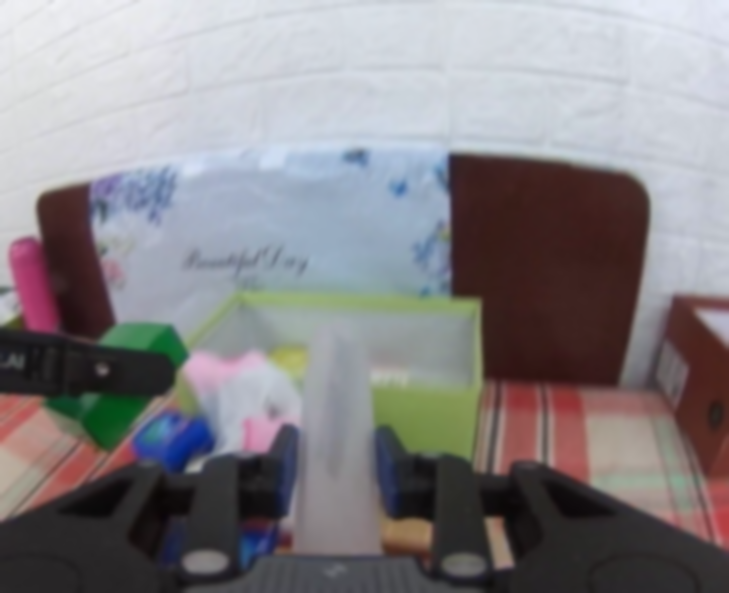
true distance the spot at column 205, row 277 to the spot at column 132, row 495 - 48.5 cm
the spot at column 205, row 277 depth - 52.4 cm
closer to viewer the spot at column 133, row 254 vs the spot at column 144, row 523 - The spot at column 144, row 523
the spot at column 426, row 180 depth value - 42.3 cm
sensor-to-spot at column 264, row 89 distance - 44.6 cm
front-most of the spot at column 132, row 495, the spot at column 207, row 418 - The spot at column 132, row 495
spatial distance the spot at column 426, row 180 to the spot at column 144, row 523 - 40.3 cm
